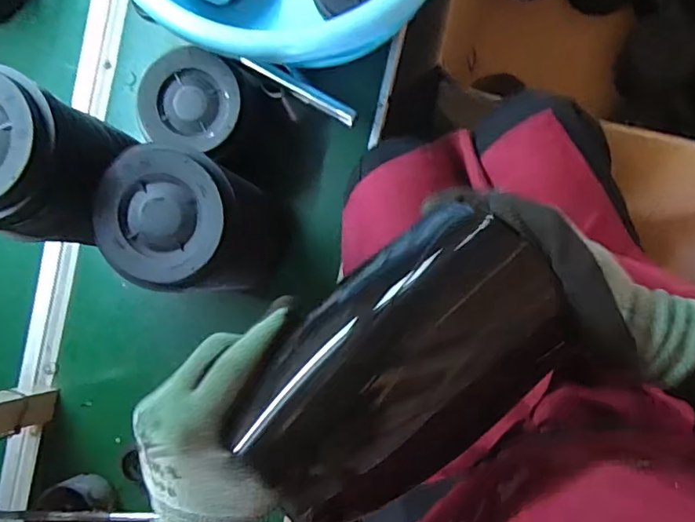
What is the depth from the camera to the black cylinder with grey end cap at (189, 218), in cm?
52.5
